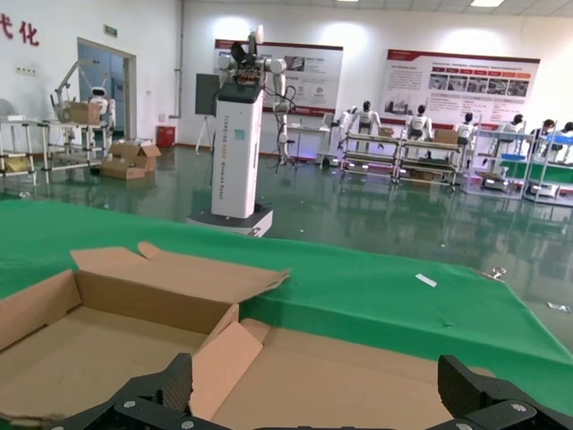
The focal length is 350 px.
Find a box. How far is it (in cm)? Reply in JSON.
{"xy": [442, 136], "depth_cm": 572.5}
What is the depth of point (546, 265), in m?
2.973
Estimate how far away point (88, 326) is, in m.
0.456
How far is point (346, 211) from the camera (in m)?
4.039
